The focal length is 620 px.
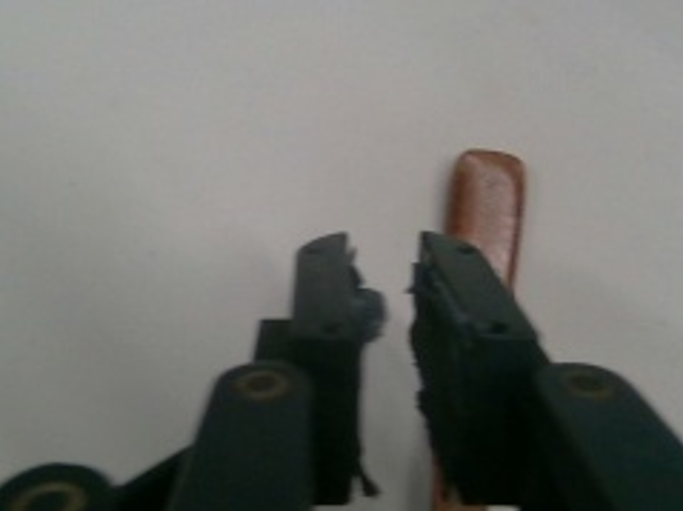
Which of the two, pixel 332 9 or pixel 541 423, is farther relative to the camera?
pixel 332 9

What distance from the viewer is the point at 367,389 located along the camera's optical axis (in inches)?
5.34

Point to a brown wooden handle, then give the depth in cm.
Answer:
(484,215), 14.0 cm

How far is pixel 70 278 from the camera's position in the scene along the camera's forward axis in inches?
5.79

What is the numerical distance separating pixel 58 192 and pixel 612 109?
0.135 m

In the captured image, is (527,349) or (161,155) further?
(161,155)

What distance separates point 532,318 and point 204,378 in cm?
7.4

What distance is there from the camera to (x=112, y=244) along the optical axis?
0.485 ft

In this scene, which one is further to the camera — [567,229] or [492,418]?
[567,229]

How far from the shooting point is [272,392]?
2.74 inches

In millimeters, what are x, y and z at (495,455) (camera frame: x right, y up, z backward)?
(19, -25, -77)

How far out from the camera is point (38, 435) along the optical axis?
14.0 cm

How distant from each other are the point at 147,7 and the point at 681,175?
0.452ft

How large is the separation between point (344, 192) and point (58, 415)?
0.083 m

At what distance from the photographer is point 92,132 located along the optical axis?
0.155 metres

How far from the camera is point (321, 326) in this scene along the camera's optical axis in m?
0.078

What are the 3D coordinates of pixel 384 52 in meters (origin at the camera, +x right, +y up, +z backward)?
(0.011, 0.050, -0.153)

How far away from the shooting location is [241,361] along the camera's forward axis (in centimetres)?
13.9
